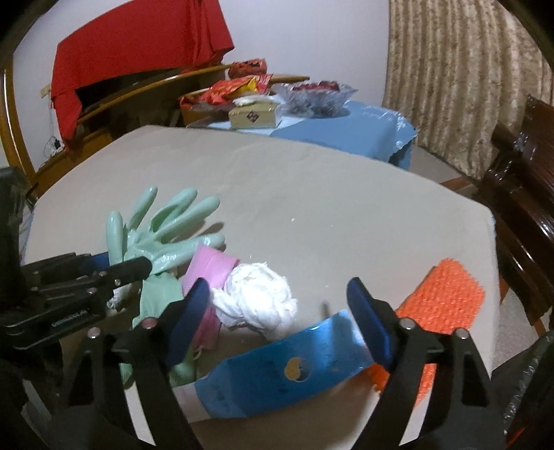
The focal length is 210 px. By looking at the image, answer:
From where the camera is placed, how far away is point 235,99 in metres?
0.464

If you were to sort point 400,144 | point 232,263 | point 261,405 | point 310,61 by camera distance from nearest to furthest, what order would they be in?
point 261,405
point 232,263
point 400,144
point 310,61

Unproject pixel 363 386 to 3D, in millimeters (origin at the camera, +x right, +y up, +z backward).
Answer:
(60, -111, -109)

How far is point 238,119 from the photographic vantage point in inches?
18.43

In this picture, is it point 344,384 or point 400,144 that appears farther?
point 400,144

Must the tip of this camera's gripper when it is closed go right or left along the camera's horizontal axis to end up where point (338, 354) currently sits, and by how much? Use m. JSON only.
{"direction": "right", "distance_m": 0.039}

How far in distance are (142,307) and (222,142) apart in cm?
39.3

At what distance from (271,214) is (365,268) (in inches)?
4.74

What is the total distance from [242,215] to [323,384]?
0.193 m

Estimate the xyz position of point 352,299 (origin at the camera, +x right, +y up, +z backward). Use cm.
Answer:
(3.9, -3.8, -10.3)

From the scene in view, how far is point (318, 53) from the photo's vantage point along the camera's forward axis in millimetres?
1337

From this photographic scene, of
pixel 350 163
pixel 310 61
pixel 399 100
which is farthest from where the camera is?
pixel 399 100

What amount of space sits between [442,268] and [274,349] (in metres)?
0.160

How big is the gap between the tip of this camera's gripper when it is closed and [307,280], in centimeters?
5.5

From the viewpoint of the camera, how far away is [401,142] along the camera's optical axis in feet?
2.101

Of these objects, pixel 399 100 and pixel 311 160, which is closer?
pixel 311 160

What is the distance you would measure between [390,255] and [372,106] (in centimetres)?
76.1

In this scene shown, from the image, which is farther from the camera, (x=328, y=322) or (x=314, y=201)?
(x=314, y=201)

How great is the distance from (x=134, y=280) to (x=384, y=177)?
333mm

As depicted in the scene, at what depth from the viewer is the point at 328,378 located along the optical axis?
109 millimetres

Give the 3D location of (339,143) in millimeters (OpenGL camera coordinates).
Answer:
(125, 172, -399)

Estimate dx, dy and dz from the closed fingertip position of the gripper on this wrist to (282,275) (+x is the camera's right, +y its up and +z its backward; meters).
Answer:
(0.002, -0.006, -0.055)

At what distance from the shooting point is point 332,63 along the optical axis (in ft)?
4.726

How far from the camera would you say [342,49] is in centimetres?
135.3

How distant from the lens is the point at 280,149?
0.374 metres

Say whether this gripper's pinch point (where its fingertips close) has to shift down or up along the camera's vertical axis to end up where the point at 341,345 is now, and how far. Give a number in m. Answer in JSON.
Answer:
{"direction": "down", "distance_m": 0.042}

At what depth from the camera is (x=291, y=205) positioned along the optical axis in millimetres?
252
